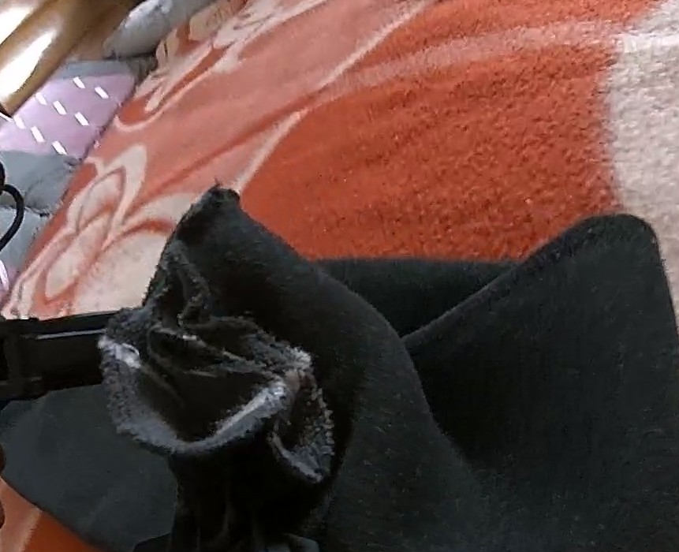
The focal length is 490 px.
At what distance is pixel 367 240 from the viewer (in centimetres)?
24.1

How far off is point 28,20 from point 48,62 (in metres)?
0.212

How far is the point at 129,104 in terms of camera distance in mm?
1043

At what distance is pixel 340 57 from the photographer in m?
0.406

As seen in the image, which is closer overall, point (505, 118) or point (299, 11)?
point (505, 118)

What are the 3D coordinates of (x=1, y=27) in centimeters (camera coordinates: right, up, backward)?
(-96.4, 85.9, -112.1)

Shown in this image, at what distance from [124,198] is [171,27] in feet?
2.351

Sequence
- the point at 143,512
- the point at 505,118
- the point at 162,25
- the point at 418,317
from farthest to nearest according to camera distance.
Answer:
the point at 162,25
the point at 505,118
the point at 143,512
the point at 418,317

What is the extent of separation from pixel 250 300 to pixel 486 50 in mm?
259

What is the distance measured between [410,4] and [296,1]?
0.317 meters

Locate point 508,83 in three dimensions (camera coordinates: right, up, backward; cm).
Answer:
(9.8, 10.9, -24.7)

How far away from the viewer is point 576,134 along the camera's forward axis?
0.196 m

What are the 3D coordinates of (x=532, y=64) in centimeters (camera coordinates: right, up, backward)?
(11.4, 12.2, -24.3)

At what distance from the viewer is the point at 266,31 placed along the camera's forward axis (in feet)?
2.051

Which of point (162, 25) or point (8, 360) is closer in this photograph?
point (8, 360)

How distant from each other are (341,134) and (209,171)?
16.8 centimetres

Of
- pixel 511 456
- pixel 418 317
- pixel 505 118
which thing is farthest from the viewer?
pixel 505 118

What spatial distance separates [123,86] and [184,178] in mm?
856

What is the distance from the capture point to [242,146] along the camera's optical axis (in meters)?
0.423

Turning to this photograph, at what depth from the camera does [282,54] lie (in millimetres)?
512

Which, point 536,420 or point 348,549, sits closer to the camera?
point 348,549

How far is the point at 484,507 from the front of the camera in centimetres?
10.5

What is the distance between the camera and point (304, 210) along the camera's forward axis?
11.53 inches
